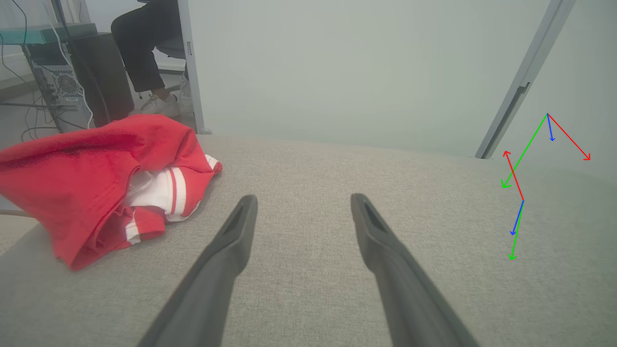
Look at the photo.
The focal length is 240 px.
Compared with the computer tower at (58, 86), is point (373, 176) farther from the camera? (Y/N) N
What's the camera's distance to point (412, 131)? It's 0.791 m away.
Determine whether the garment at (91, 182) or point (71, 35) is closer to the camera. The garment at (91, 182) is the nearer one.
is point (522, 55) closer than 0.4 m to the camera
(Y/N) N
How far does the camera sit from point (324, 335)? 0.193 m, roughly.
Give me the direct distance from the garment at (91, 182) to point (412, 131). It comes to 0.818 m.
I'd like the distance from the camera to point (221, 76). Around 0.720 m.
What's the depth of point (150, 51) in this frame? 1.292 m or so.
